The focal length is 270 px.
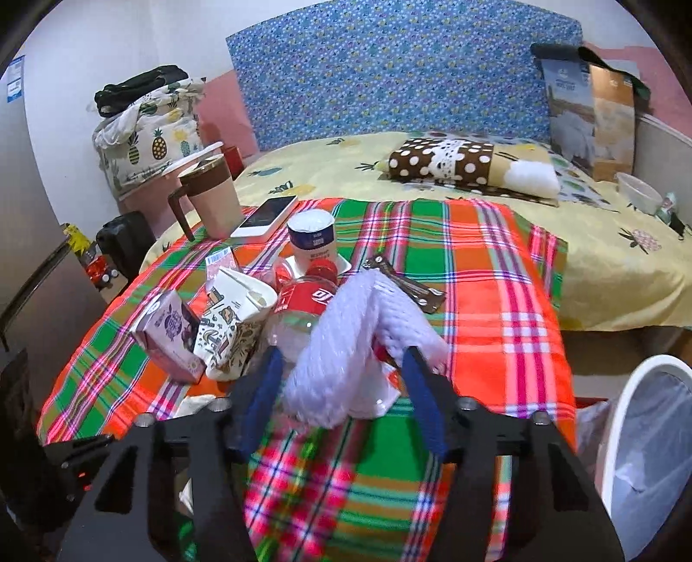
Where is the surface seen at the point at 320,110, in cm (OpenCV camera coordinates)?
(-9.2, -92.9, 116.5)

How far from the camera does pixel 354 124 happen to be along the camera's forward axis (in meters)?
1.186

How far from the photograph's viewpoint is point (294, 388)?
119 millimetres

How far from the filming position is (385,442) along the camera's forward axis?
5.93 inches

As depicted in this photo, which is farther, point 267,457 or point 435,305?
point 435,305

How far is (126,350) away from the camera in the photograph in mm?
255

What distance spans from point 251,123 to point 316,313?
1556mm

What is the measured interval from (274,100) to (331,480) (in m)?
1.583

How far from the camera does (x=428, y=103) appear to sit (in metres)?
1.005

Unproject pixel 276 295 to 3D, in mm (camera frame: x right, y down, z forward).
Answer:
(-45, 6, 192)

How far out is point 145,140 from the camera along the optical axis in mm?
733

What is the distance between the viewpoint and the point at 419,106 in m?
1.034

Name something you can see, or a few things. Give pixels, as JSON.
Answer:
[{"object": "clear bottle", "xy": [299, 320]}]

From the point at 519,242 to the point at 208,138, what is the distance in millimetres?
1749

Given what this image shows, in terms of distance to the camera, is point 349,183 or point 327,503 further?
point 349,183

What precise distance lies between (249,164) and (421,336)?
1452 mm

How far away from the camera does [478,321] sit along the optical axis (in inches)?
7.94

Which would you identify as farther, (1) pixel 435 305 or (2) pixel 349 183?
(2) pixel 349 183
